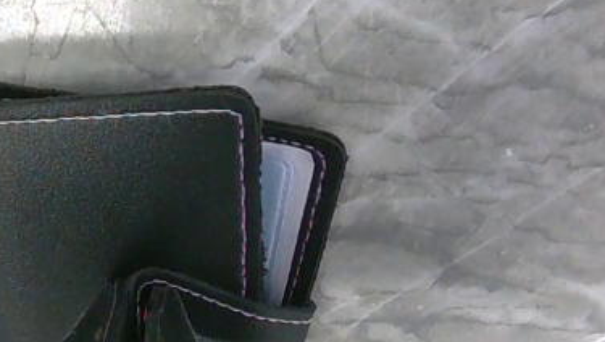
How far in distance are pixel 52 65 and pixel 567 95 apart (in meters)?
0.095

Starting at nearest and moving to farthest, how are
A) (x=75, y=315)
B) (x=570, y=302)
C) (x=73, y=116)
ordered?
(x=73, y=116) < (x=75, y=315) < (x=570, y=302)

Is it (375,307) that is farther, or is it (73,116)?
(375,307)

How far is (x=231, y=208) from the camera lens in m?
0.134

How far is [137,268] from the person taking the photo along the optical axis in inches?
5.51

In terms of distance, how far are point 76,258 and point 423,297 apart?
0.078 meters

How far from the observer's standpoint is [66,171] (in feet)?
0.420

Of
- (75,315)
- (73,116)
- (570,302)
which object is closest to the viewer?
(73,116)

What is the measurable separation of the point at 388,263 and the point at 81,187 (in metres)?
0.069

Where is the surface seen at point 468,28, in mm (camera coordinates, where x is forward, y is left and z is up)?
(131, -28, 25)

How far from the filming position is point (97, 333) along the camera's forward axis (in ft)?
0.342

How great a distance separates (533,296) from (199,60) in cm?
9.0

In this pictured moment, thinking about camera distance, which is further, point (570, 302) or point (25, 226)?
point (570, 302)

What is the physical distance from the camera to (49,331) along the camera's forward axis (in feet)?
0.482

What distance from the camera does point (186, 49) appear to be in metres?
0.130

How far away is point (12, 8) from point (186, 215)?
0.051 meters

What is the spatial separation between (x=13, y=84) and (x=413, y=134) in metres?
0.079

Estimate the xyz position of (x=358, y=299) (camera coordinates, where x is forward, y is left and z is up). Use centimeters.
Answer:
(16.4, -1.2, -2.9)

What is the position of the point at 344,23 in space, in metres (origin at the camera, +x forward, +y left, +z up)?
(0.129, -0.007, 0.026)

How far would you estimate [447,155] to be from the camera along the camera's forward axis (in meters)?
0.144

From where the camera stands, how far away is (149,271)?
13.5 centimetres

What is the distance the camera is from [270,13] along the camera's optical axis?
12.7 cm

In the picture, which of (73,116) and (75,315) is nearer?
(73,116)
